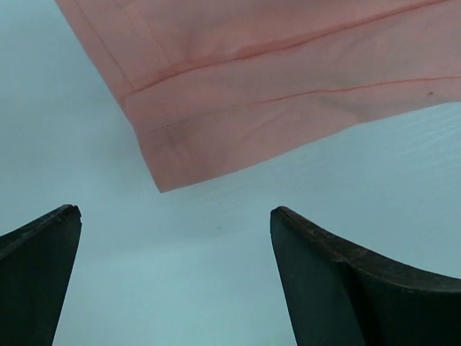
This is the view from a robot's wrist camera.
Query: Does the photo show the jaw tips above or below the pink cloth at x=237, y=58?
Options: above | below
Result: below
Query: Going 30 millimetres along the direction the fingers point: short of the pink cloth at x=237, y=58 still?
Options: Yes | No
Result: Yes
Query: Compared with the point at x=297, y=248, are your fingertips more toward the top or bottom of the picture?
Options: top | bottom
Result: top
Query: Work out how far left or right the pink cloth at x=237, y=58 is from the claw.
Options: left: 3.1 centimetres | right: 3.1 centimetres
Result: right: 3.1 centimetres
